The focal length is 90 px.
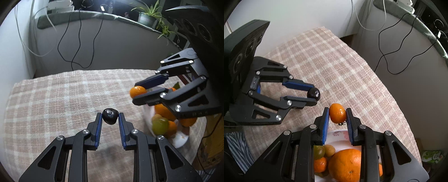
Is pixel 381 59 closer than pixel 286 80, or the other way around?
pixel 286 80

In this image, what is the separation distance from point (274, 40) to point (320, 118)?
34.6 cm

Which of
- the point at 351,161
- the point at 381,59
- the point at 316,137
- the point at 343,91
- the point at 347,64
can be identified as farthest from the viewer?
the point at 381,59

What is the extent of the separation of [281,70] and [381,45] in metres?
0.47

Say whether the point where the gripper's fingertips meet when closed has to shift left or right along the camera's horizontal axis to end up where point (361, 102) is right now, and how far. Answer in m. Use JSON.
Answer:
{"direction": "right", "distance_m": 0.056}

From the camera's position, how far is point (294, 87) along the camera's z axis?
13.9 centimetres

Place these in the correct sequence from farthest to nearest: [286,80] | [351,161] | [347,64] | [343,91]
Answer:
[347,64]
[343,91]
[286,80]
[351,161]

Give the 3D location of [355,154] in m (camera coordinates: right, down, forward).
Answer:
(0.031, 0.105, 0.106)

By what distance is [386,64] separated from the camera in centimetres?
42.7

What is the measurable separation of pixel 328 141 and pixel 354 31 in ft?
1.92

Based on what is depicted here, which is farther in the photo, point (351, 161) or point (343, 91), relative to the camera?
point (343, 91)

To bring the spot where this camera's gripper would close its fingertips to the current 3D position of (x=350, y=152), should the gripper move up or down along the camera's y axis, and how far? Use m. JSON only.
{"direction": "down", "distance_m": 0.067}

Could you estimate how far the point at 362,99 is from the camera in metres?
0.19

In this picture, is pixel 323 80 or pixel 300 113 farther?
pixel 323 80

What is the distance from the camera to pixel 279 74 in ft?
0.40

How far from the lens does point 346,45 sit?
0.25 meters

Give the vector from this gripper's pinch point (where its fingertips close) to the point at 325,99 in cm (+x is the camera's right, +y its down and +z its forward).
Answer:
(-2.5, -1.3, 5.8)

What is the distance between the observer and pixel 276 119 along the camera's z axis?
8.2 centimetres

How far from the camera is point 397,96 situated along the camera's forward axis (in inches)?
18.40

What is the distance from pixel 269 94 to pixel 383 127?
30.3 centimetres

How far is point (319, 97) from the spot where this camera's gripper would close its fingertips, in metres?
0.04

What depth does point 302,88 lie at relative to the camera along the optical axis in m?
0.14

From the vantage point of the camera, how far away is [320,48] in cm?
24.1

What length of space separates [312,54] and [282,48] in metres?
0.13

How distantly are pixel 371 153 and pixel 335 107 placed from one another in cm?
7.6

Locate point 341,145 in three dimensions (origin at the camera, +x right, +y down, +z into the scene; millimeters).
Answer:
(10, 112, 142)

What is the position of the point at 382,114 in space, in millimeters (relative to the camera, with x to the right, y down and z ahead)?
(111, 65, 182)
